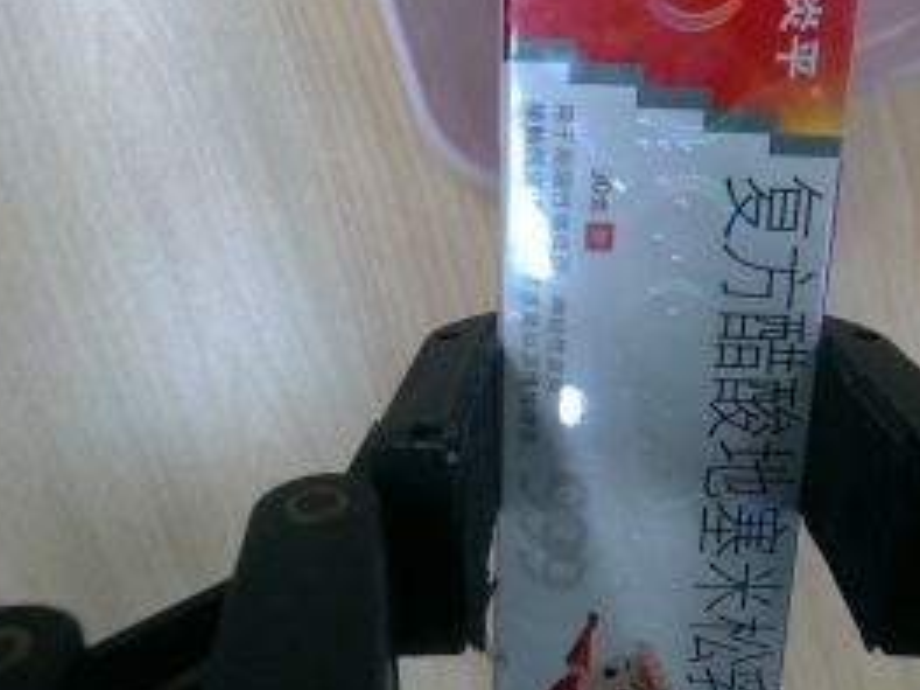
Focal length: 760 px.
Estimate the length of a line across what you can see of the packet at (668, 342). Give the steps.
Actual span ≈ 3.4 cm
Edges: (502, 340), (817, 345)
Span in the image = √((817 - 502)² + (345 - 340)²) = 315 px
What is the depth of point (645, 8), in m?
0.073
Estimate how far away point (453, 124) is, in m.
0.272
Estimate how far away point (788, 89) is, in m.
0.076
